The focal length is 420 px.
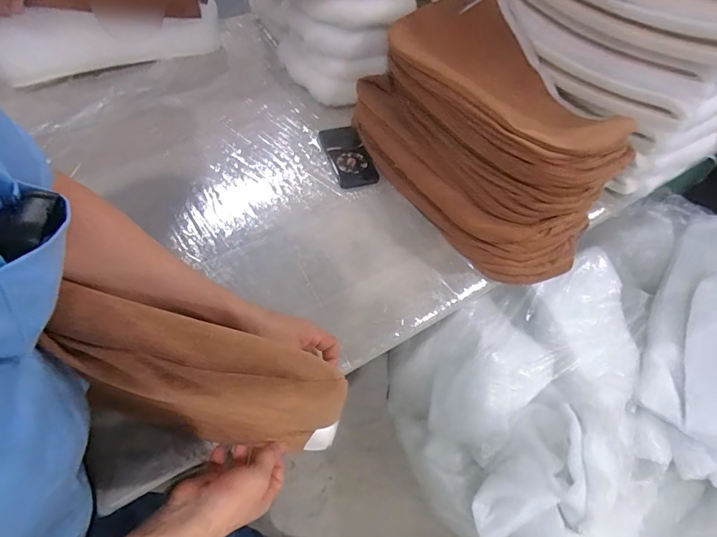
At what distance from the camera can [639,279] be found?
1105 millimetres

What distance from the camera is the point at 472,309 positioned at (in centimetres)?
96.2

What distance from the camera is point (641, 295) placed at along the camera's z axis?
1.032m

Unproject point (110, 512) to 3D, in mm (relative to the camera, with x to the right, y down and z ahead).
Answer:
(-291, 287, 490)

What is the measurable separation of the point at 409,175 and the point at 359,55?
0.308m

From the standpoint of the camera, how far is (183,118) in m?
0.873

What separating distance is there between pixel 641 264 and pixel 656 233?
9.1cm

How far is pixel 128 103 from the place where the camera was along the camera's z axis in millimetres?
873

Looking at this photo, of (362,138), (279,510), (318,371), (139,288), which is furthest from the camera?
(279,510)

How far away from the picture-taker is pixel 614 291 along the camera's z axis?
0.967 meters

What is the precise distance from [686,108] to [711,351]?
25.16 inches

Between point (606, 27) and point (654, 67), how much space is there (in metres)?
0.106

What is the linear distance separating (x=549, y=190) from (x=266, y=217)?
1.503 feet

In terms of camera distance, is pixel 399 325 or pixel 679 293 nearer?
pixel 399 325

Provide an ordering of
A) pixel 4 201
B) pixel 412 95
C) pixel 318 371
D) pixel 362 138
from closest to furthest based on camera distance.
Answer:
pixel 4 201, pixel 318 371, pixel 412 95, pixel 362 138

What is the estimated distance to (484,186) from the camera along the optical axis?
66.4 cm

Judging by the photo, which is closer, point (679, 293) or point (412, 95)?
point (412, 95)

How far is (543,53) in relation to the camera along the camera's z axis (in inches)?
30.48

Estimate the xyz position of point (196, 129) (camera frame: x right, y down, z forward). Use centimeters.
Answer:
(-33.3, -28.5, 85.8)

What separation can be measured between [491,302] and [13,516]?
91.2 cm

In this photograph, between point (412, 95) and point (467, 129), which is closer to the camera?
point (467, 129)

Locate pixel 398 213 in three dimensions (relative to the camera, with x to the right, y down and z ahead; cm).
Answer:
(7.2, -10.0, 75.8)

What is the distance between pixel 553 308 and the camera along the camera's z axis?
947 mm
